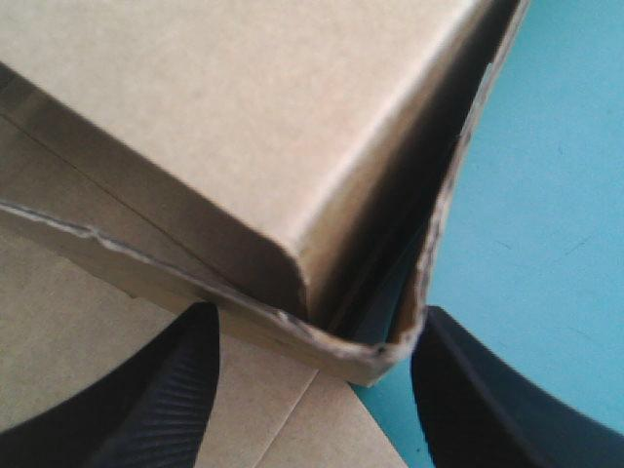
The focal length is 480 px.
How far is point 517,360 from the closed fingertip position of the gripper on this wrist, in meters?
0.15

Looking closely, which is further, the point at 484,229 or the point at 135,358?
the point at 484,229

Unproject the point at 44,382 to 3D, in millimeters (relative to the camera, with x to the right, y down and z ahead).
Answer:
(-139, 90, 254)

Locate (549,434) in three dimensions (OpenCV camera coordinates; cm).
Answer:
(3.4, 3.1, 6.9)

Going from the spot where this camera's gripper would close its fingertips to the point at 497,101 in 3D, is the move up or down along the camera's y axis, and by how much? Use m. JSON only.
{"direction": "up", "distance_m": 0.095}

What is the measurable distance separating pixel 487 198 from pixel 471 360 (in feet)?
0.60

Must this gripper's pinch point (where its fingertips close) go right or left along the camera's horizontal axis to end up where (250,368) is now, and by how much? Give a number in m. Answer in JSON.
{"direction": "left", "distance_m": 0.032}

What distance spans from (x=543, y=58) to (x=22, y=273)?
0.32 meters

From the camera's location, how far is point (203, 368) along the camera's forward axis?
107 millimetres

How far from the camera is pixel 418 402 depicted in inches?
4.58

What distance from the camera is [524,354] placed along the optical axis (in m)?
0.23

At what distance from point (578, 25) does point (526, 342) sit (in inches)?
7.41

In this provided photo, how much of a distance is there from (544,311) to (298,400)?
5.08 inches

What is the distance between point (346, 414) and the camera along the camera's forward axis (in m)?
0.23

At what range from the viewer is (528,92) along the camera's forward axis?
27.8 centimetres

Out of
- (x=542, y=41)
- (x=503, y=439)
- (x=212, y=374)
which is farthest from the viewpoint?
(x=542, y=41)

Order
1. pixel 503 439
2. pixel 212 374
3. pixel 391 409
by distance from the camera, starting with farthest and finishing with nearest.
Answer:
pixel 391 409
pixel 212 374
pixel 503 439

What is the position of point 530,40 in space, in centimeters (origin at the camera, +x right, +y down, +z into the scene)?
(13.0, -10.1, 28.7)

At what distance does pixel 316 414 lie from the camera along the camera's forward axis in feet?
0.77

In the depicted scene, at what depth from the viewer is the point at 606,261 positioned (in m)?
0.24

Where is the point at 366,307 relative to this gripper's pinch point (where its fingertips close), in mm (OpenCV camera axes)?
(26, 16, 119)

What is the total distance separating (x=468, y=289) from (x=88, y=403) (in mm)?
208

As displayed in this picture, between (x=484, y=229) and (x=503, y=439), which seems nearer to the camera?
(x=503, y=439)

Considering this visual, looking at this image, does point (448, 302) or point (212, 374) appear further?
point (448, 302)

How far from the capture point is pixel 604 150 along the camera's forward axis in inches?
10.34

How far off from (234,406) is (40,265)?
137 millimetres

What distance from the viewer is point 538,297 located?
24.3 cm
